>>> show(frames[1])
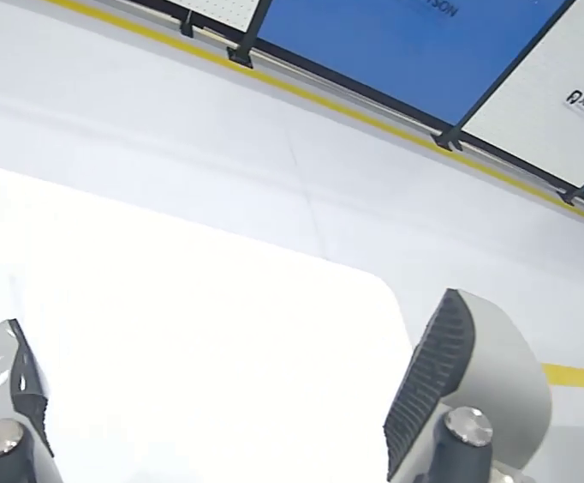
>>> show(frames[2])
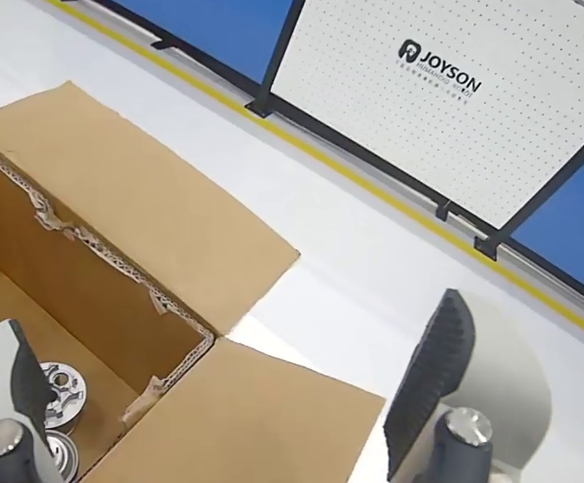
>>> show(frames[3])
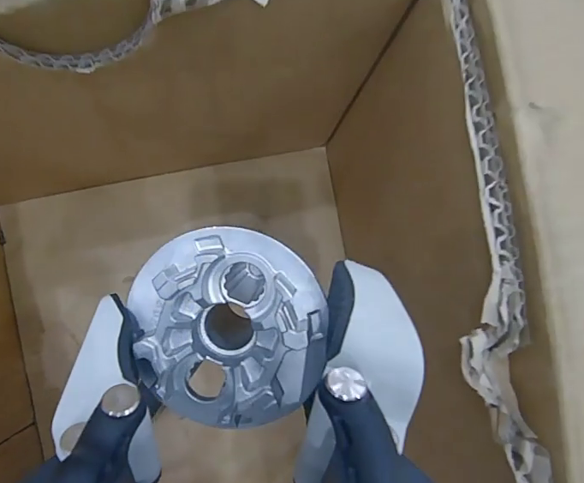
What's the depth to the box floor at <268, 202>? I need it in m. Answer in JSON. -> {"estimate_m": 0.27}
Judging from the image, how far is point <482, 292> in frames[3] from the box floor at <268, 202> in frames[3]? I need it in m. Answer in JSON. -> {"estimate_m": 0.16}
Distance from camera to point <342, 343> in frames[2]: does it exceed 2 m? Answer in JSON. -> {"estimate": false}
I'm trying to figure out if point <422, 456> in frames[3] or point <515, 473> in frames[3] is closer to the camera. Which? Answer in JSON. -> {"estimate": "point <515, 473> in frames[3]"}
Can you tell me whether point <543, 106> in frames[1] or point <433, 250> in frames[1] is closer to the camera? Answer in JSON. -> {"estimate": "point <433, 250> in frames[1]"}
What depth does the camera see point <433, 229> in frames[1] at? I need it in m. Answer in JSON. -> {"estimate_m": 1.95}
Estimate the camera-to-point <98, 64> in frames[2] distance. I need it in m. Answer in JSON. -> {"estimate_m": 2.01}
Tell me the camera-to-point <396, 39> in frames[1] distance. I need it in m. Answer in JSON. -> {"estimate_m": 2.33}
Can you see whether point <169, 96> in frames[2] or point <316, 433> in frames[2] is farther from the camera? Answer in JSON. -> {"estimate": "point <169, 96> in frames[2]"}
